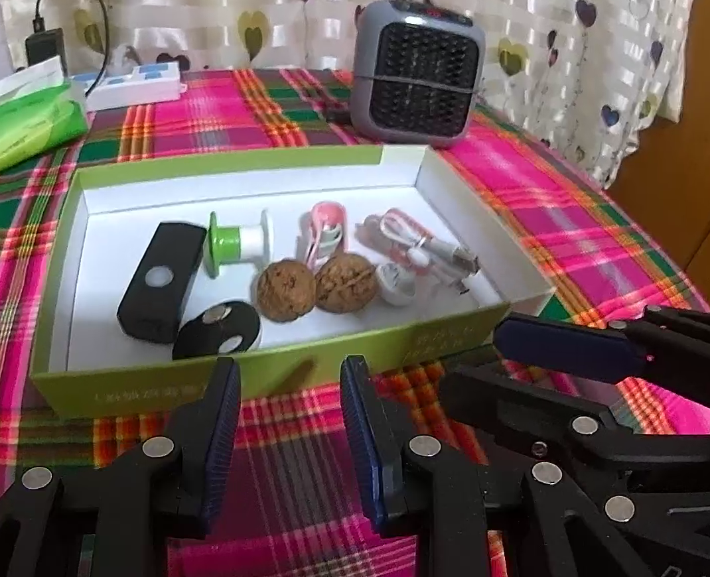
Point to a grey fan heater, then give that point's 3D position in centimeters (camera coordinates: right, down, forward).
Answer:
(417,71), at (5.9, -18.4, 31.5)

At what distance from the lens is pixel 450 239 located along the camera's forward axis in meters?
0.270

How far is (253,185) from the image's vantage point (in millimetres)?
252

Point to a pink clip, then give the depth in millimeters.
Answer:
(327, 227), 228 millimeters

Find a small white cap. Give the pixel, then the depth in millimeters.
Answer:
(395, 283), 205 millimeters

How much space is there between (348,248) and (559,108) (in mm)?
848

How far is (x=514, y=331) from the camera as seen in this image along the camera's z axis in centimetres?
14.6

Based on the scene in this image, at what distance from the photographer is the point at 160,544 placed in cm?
5.6

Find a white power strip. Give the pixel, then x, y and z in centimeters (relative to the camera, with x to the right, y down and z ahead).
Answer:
(131, 84), at (-22.4, -21.1, 33.6)

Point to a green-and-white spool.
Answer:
(234, 243)

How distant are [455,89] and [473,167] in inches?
2.96

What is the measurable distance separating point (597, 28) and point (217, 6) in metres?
0.769

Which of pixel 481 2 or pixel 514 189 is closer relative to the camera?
pixel 514 189

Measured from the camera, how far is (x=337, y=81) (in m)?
0.486

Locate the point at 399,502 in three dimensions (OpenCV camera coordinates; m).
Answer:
(0.010, 0.041, 0.072)

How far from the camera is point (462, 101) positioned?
1.097 feet

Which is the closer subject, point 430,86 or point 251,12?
point 430,86

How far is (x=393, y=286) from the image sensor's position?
0.204 metres

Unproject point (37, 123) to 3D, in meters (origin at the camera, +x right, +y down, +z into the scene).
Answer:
(-0.256, -0.136, 0.240)

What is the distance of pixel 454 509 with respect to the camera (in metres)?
0.065

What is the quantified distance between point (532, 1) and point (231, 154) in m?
0.691

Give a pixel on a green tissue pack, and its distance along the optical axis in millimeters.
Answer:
(15, 127), 230 millimeters
